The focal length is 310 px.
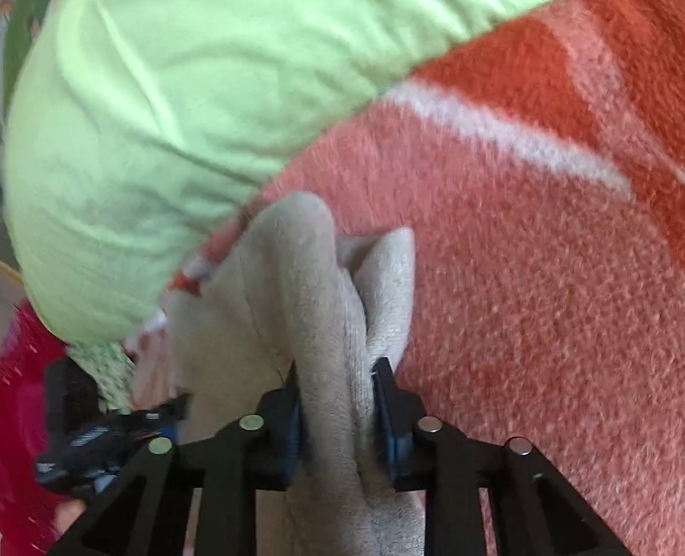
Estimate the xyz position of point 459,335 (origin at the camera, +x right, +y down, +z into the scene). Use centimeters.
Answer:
(4.6, 2.2, 11.3)

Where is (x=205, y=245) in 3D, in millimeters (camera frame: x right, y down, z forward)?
(-125, -30, 259)

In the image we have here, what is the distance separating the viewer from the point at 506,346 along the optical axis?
97mm

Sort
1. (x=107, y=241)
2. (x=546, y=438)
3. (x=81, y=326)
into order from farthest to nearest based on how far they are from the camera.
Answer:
(x=81, y=326) > (x=107, y=241) > (x=546, y=438)

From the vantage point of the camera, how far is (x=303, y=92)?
13.7 centimetres

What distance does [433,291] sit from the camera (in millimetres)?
131

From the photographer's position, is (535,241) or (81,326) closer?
(535,241)

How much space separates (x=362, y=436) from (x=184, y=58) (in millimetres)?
200

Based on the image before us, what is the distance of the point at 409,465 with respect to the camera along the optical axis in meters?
0.068

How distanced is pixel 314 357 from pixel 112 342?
27.30 inches

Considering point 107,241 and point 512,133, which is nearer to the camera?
point 512,133

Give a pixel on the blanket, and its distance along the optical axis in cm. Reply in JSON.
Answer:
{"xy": [564, 307], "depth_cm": 8.4}

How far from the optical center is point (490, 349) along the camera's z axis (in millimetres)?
101

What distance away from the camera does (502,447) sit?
0.068 meters

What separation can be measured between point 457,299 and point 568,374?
57 mm

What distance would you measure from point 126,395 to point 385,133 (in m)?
0.750

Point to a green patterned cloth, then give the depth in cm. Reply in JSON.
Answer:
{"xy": [98, 362], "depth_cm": 54.9}

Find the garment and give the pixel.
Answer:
[267,298]

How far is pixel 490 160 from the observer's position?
4.79 inches

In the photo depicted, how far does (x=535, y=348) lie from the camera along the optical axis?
0.088 meters
